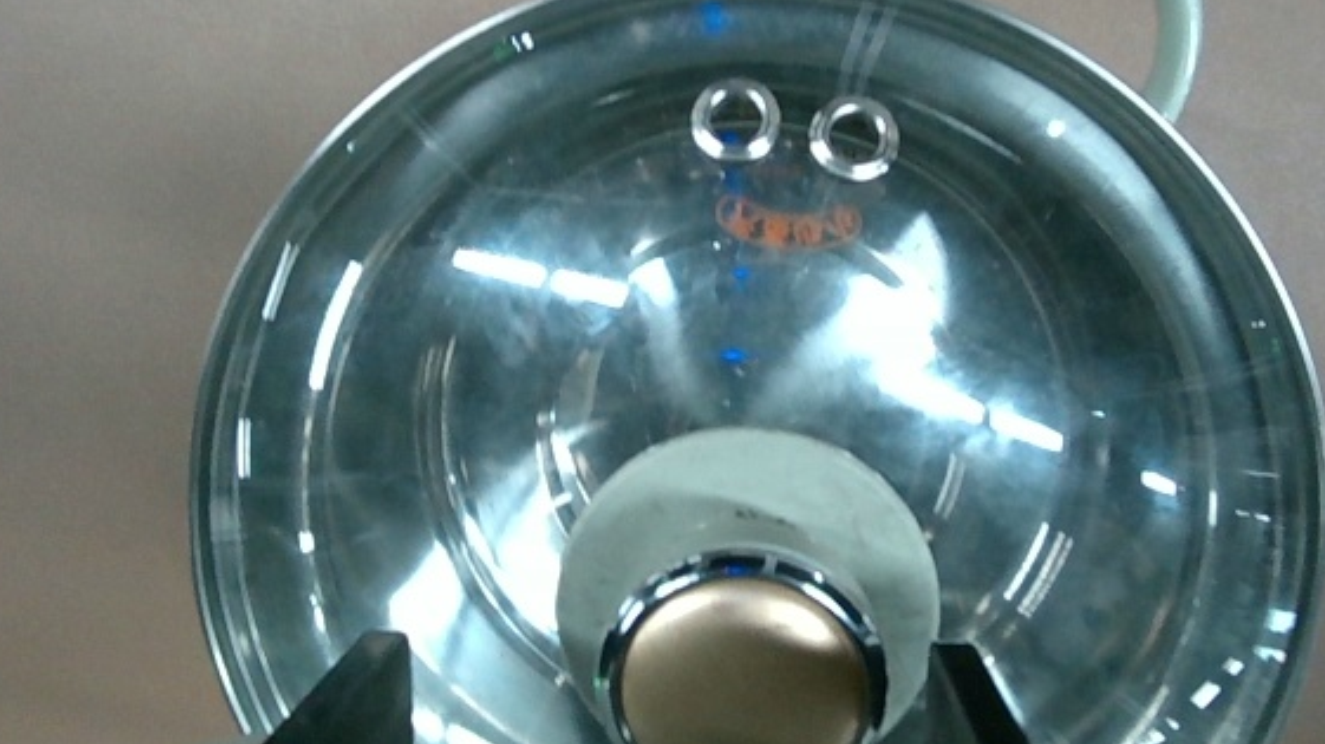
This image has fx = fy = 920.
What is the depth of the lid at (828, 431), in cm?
18.5
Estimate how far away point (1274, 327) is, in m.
0.176
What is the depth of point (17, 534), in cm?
34.4
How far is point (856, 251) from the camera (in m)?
0.194
